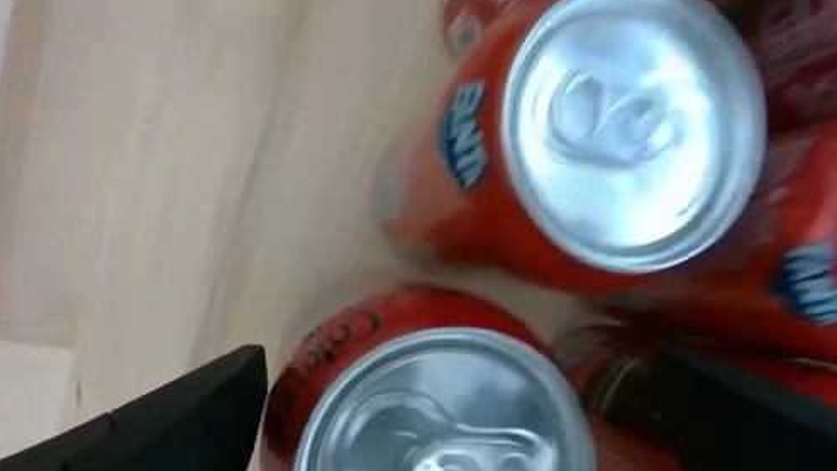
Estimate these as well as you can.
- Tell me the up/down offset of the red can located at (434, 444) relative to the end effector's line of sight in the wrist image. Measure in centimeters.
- down: 0.3 cm
